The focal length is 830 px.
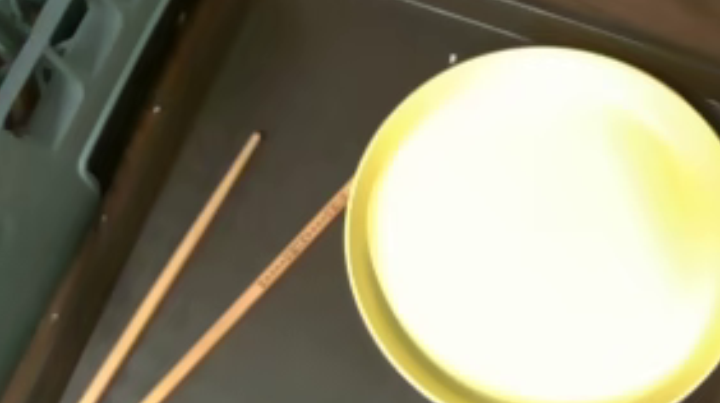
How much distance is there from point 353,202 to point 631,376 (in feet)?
0.491

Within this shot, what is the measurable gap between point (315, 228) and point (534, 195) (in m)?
0.109

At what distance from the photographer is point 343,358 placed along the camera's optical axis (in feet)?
1.298

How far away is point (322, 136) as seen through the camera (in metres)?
0.427

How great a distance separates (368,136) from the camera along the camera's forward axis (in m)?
0.424

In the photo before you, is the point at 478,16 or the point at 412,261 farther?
the point at 478,16

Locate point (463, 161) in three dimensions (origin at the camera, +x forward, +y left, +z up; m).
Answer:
(0.413, -0.051, 0.020)

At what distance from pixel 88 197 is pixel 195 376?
0.344 feet

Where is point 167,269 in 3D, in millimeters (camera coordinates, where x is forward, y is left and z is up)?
(413, 96, -34)

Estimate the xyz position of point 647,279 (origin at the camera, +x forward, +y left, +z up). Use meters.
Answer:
(0.389, -0.134, -0.036)

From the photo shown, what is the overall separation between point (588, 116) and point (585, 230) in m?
0.059

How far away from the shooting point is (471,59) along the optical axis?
430 mm

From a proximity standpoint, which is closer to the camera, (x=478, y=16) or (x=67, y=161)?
(x=67, y=161)

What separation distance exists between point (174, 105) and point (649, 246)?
250 mm

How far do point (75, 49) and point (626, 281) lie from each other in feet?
0.911

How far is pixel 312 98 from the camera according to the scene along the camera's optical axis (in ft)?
1.422

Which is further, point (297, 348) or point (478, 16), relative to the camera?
point (478, 16)

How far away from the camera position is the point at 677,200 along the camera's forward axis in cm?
39.6

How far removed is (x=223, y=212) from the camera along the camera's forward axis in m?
0.421

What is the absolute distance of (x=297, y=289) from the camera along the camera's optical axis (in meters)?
0.407

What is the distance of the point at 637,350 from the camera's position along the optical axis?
0.379 metres
